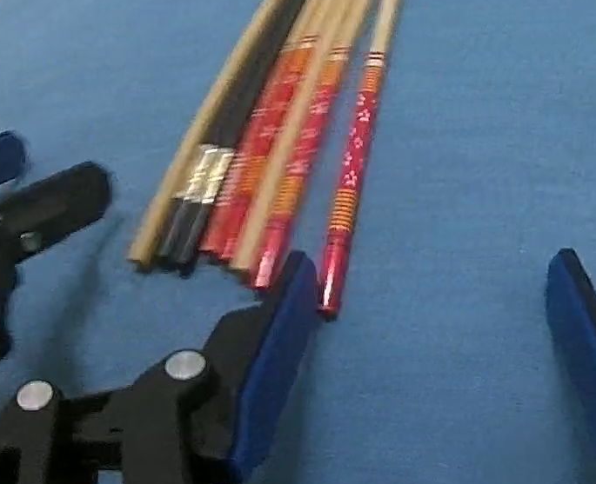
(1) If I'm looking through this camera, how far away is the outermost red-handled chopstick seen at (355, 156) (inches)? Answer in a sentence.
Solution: The estimated depth of the outermost red-handled chopstick seen at (355, 156) from the camera is 5.9 inches.
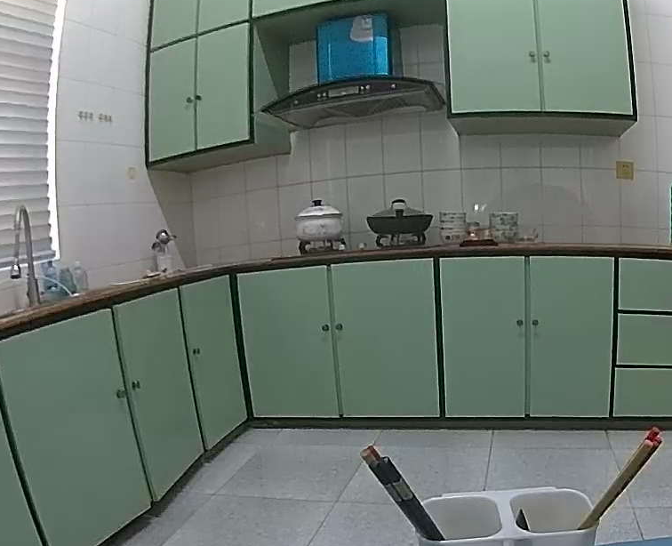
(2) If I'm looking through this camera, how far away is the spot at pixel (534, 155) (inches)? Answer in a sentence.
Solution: The estimated depth of the spot at pixel (534, 155) from the camera is 97.0 inches.
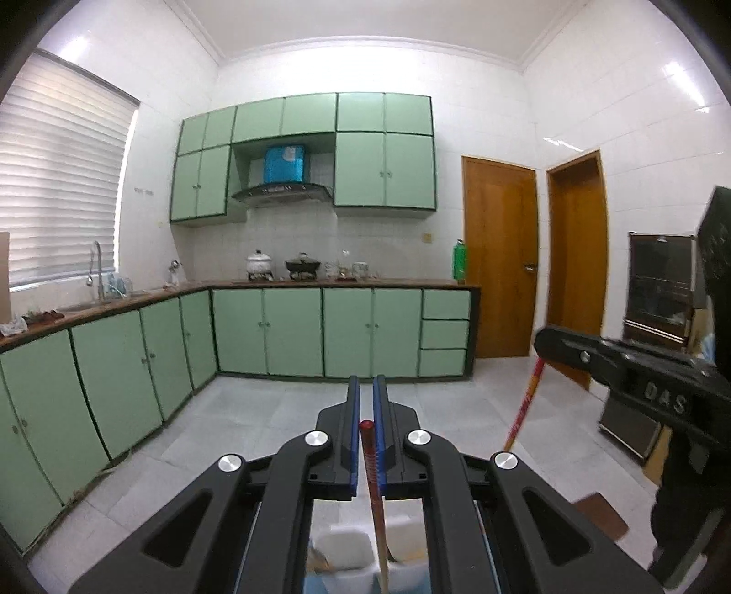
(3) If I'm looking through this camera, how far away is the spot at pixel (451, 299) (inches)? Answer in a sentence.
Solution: The estimated depth of the spot at pixel (451, 299) from the camera is 77.4 inches.
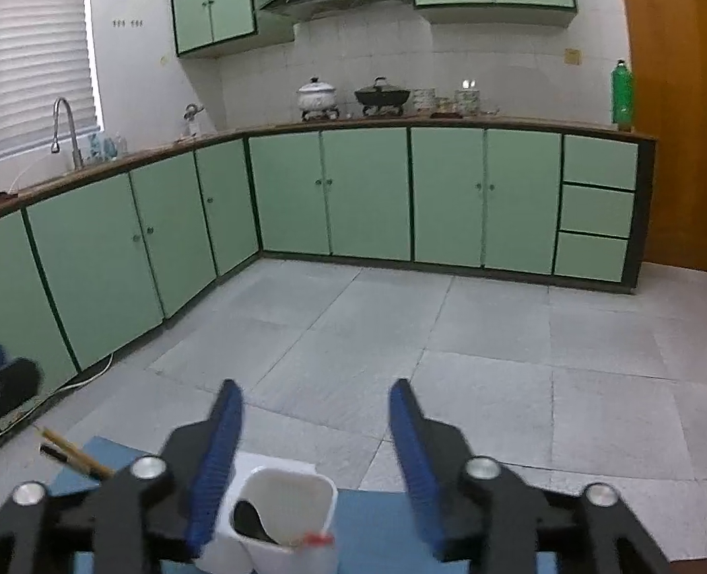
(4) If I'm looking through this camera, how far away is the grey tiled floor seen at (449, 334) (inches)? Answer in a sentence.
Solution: The estimated depth of the grey tiled floor seen at (449, 334) from the camera is 61.7 inches.
